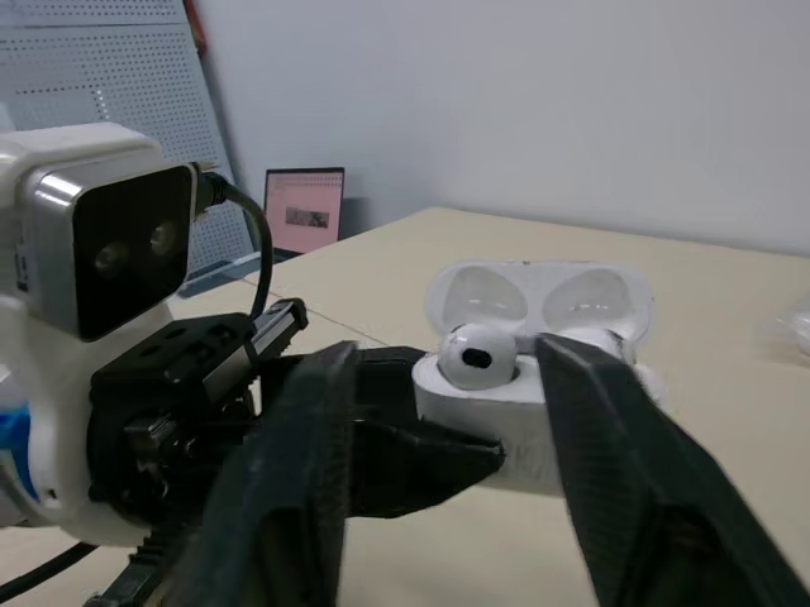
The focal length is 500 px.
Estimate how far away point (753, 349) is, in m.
0.379
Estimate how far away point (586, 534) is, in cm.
7.8
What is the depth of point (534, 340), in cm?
11.2
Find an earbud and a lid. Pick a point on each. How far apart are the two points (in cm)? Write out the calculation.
Earbud: at (479, 353), depth ≈ 11.4 cm
Lid: at (527, 297), depth ≈ 12.2 cm
Difference across the image ≈ 1.8 cm
Depth difference = 12.2 - 11.4 = 0.8 cm
Total distance = √(difference across the image² + depth difference²) = √(1.8² + 0.8²) = 2.0 cm
